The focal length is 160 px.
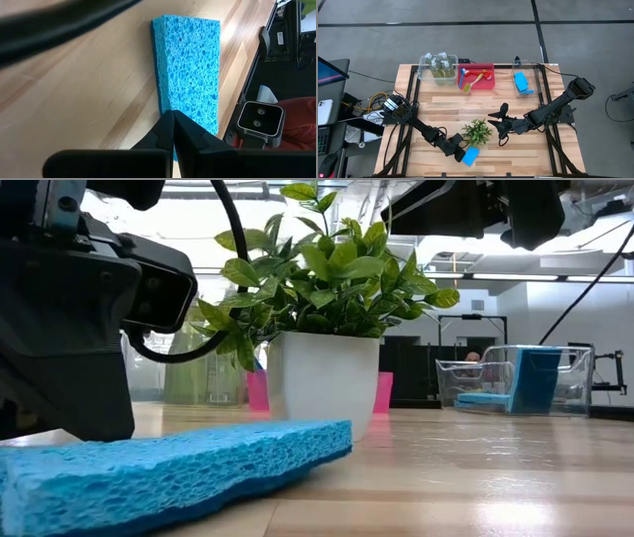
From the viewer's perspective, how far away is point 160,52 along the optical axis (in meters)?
0.102

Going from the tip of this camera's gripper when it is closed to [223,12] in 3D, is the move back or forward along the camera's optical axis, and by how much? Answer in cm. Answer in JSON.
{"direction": "forward", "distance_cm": 6.7}

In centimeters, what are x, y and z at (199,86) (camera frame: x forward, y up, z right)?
(12.6, 0.3, 3.2)

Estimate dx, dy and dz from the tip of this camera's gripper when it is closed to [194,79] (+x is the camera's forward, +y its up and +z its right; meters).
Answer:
(0.011, 0.028, 0.016)

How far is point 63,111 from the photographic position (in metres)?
0.072

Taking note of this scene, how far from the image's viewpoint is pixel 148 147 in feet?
0.195

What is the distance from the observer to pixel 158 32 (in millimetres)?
100

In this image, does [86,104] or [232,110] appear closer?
[86,104]

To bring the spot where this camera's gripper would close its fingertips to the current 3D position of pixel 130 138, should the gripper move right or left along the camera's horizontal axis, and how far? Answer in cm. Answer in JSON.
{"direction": "left", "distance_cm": 2.8}

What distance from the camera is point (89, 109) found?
80 mm

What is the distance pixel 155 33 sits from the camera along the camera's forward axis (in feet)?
0.334

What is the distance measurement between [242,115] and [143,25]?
0.180m

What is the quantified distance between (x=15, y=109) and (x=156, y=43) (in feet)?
0.256

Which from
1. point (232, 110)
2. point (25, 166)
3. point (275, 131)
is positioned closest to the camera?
point (25, 166)

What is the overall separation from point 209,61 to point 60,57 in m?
0.104

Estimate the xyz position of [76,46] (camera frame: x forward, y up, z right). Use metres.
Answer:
(0.073, 0.020, -0.038)

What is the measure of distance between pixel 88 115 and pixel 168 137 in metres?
0.042

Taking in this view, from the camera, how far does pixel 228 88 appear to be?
202 millimetres

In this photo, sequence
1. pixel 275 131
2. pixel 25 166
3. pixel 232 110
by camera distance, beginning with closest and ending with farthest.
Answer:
pixel 25 166 → pixel 275 131 → pixel 232 110

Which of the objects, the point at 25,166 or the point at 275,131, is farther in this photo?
the point at 275,131

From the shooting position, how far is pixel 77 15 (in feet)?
0.239

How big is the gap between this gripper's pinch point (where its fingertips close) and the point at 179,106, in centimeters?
1.0

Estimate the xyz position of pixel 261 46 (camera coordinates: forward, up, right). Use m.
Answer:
(0.293, 0.082, 0.188)

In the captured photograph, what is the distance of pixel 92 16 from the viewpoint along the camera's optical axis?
0.255 feet

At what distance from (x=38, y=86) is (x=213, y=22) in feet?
0.392

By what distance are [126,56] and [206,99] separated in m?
0.076

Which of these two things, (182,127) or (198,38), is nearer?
(182,127)
